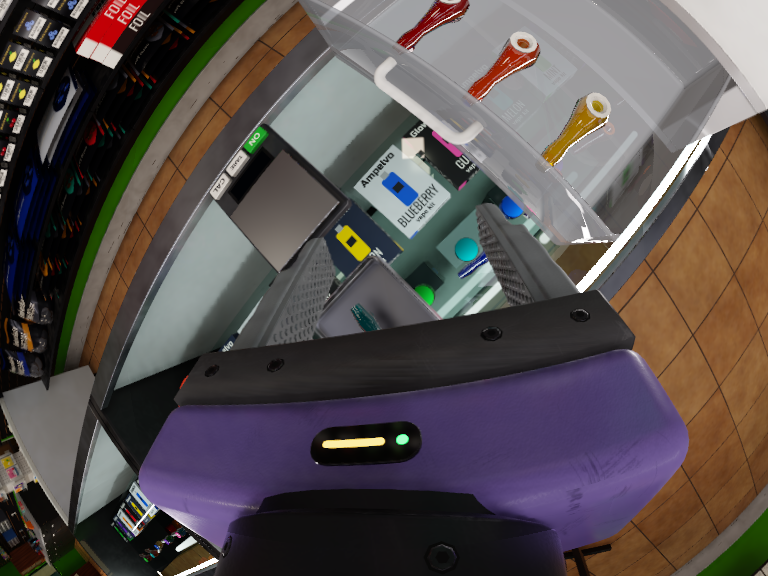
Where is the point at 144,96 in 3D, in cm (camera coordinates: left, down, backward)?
(89.1, -71.2, -86.5)

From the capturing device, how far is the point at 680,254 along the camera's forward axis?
104.0 centimetres

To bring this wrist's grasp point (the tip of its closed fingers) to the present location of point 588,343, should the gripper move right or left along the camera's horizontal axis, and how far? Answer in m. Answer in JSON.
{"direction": "right", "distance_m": 0.030}

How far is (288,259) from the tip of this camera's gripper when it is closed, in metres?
0.179

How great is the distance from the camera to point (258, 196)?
328 millimetres

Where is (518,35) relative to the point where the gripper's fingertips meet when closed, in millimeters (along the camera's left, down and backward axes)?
(-114, -207, -45)

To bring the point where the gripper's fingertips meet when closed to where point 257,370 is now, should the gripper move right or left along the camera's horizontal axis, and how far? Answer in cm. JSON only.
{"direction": "left", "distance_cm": 4.1}

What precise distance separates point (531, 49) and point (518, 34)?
2.0 centimetres

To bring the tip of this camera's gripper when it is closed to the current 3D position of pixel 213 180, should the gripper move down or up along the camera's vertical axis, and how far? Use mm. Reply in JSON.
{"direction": "up", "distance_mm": 109}

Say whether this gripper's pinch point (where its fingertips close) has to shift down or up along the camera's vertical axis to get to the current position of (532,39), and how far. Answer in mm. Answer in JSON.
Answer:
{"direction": "up", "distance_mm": 203}

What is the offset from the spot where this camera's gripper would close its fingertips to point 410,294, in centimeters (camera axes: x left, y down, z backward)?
(-1.6, 3.3, -14.7)

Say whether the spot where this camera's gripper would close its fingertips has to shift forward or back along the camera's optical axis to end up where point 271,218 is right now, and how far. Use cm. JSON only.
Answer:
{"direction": "forward", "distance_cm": 14.3}

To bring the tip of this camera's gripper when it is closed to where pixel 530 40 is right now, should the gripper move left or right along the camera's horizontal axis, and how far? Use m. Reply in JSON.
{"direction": "right", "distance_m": 0.125}

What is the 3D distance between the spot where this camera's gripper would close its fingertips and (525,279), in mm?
93

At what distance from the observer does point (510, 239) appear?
0.410 ft

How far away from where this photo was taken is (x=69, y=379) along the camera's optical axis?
155.4cm

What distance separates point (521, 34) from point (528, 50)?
0.020m

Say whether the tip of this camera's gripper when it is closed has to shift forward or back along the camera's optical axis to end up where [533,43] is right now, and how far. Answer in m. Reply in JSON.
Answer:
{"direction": "forward", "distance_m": 0.043}

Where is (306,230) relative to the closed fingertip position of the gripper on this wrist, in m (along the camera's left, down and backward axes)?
(0.087, -0.030, -0.137)

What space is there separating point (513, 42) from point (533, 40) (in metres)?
0.021
